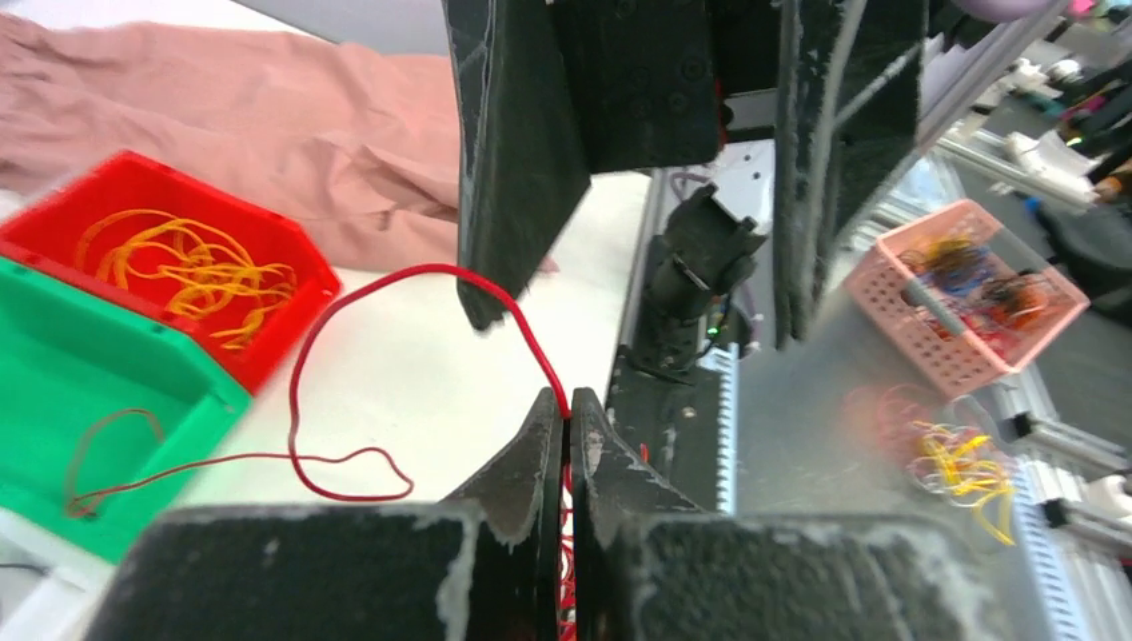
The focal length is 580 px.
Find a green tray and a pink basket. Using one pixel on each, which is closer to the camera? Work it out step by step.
Green tray: pixel (96, 361), depth: about 39.5 cm
Pink basket: pixel (901, 303), depth: about 69.5 cm
Compare the depths: 39.5 < 69.5
Closer: green tray
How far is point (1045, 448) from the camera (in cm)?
68.9
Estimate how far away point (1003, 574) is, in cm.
55.7
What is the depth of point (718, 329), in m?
0.619
